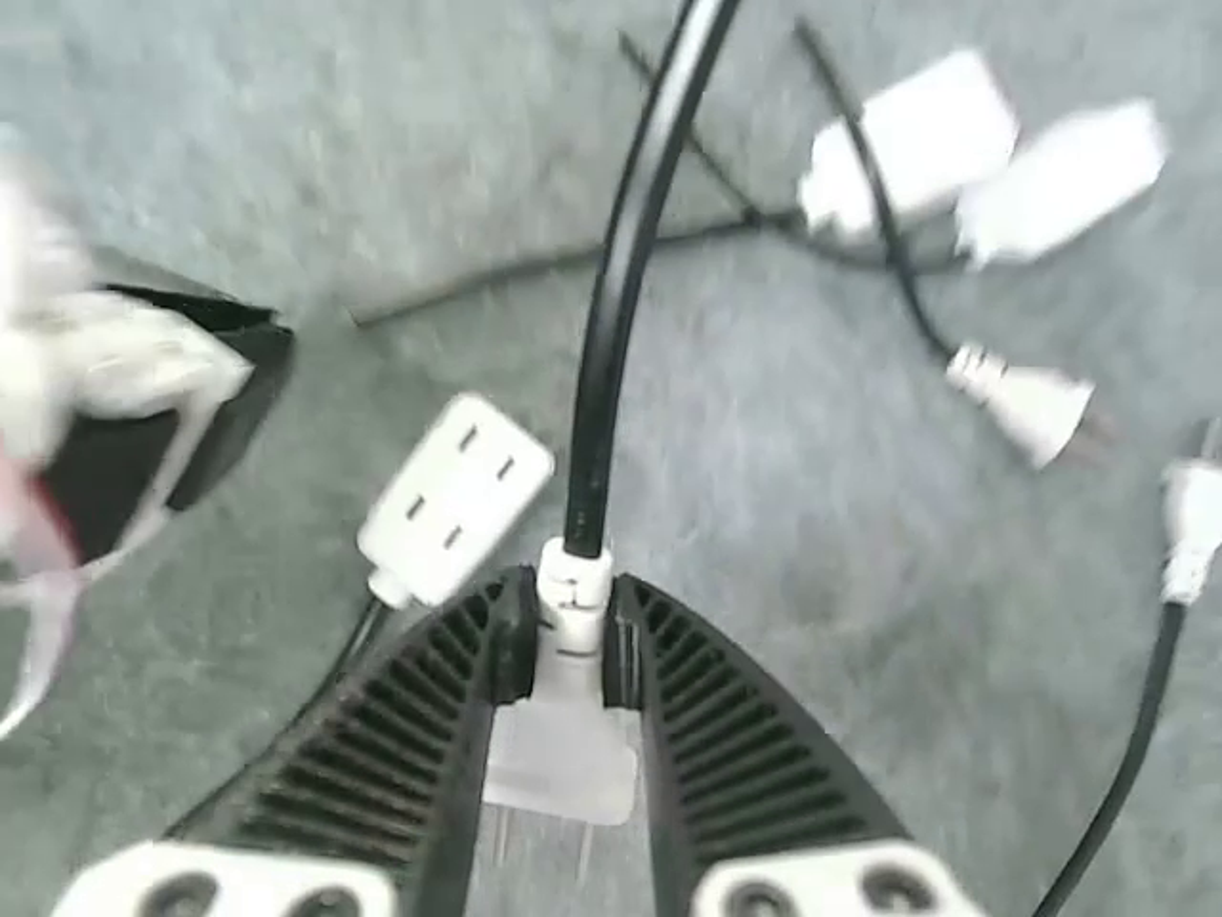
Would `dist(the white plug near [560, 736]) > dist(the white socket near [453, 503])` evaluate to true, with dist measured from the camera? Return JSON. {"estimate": "no"}
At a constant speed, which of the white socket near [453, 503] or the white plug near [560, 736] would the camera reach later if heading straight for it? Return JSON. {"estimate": "the white socket"}
